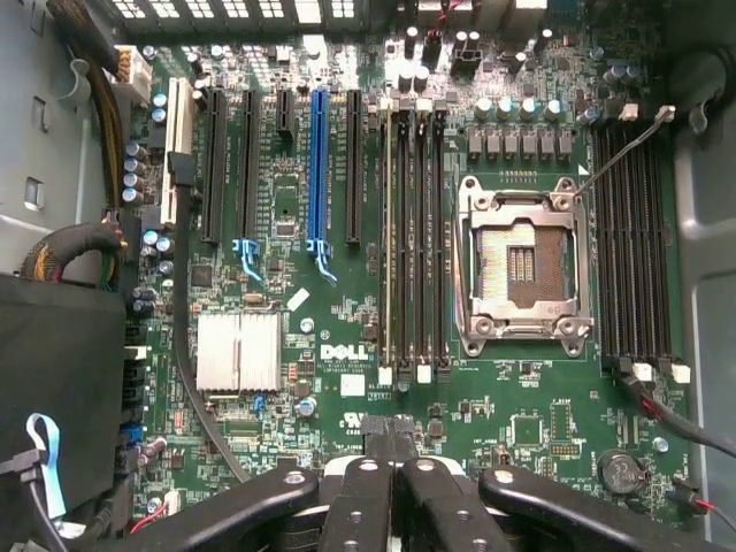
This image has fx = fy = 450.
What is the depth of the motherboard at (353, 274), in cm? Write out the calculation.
True size ≈ 30.8 cm
Edge pixels: (140, 280), (676, 265)
Apparent size = sqrt((676 - 140)^2 + (280 - 265)^2) = 536 px
Depth = focal length * true size / apparent size = 450 * 30.8 / 536 = 25.9 cm
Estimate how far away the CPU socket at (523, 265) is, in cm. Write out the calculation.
True size ≈ 8.4 cm
Edge pixels: (523, 191), (523, 338)
Apparent size = 338 - 191 = 147 px
Depth = focal length * true size / apparent size = 450 * 8.4 / 147 = 25.7 cm
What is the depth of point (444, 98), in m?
0.269
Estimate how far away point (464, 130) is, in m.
0.267
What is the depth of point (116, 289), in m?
0.238
